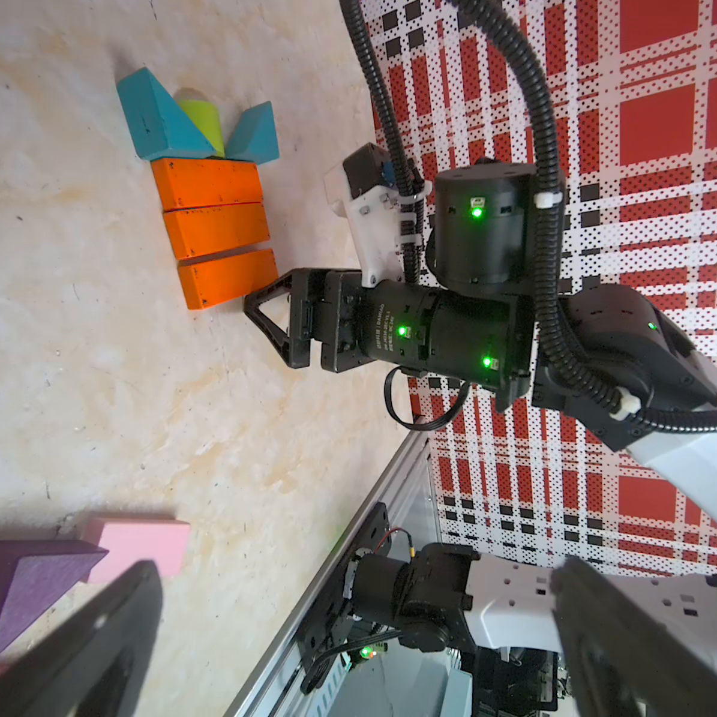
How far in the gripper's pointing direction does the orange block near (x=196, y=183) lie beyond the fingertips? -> Approx. 0.23 m.
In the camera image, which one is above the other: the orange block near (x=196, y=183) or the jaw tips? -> In the camera image, the orange block near (x=196, y=183) is above the jaw tips.
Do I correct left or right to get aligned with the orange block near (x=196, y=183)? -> My answer: left.
